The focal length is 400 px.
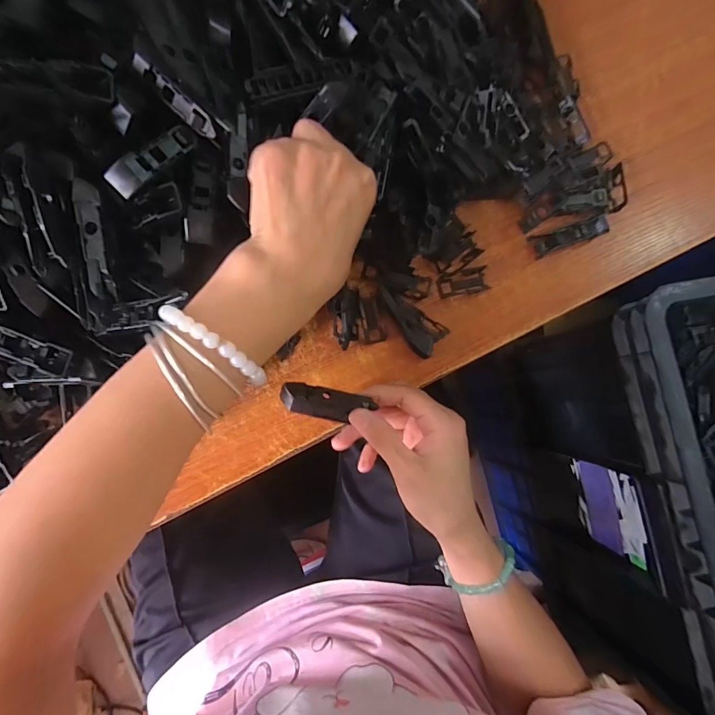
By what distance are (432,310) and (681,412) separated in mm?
207

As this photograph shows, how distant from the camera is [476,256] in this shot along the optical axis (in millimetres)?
331

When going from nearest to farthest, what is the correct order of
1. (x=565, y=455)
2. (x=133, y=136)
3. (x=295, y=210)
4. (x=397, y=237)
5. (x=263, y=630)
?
1. (x=295, y=210)
2. (x=133, y=136)
3. (x=397, y=237)
4. (x=263, y=630)
5. (x=565, y=455)

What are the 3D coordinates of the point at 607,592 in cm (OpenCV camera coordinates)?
(28.3, 26.6, 45.3)

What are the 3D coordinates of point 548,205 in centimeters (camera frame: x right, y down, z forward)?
(15.7, -12.5, 33.0)

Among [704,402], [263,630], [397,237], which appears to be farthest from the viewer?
[704,402]

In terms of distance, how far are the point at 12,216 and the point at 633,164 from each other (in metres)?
0.47

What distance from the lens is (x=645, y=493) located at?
340 mm

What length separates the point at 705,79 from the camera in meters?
0.36

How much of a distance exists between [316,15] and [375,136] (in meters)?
0.09

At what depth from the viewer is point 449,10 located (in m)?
0.29

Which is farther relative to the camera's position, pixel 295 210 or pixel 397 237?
pixel 397 237

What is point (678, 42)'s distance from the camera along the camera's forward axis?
0.37 meters

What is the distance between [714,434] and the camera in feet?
1.92

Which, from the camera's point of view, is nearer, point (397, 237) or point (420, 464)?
point (420, 464)

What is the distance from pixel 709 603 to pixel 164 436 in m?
0.41

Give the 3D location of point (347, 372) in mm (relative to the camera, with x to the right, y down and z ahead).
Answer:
(-8, 12, 321)

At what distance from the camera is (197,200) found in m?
0.24

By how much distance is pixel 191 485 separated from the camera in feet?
0.98

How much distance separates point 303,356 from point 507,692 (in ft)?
1.03

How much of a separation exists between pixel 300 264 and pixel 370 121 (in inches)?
4.78

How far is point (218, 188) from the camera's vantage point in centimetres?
25.2

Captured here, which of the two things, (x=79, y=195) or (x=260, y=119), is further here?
(x=260, y=119)
